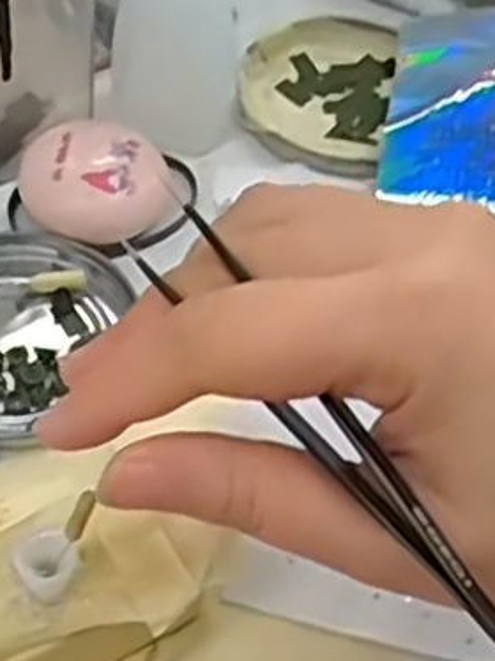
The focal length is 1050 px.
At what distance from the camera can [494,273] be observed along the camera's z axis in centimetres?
18.8

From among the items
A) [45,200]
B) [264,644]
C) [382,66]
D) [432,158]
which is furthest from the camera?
[382,66]

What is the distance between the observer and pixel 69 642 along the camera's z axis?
240mm

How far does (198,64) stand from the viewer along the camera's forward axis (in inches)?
14.78

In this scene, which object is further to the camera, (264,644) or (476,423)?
(264,644)

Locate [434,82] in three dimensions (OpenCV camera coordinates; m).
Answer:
(0.068, -0.090, 0.407)

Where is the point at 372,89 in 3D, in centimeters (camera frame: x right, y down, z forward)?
(4.8, -9.2, 42.4)

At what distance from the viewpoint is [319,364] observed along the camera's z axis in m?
0.189

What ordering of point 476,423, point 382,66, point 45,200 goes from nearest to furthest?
point 476,423 < point 45,200 < point 382,66

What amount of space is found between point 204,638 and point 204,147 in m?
0.191

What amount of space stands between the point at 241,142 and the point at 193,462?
0.219 m

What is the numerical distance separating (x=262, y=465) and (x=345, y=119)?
0.238 m

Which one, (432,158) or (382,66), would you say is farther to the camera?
(382,66)

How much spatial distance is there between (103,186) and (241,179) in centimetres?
5.9

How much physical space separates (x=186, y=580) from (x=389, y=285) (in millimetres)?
100

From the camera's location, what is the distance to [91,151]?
354 millimetres

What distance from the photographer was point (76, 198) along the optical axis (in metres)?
0.344

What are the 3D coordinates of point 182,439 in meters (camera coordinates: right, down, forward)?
(-0.012, 0.021, 0.200)

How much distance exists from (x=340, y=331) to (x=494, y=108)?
0.225m

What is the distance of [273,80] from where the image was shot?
1.390 feet

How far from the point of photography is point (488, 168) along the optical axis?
37.6 cm

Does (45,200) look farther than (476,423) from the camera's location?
Yes

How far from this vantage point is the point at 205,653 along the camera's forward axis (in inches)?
10.75
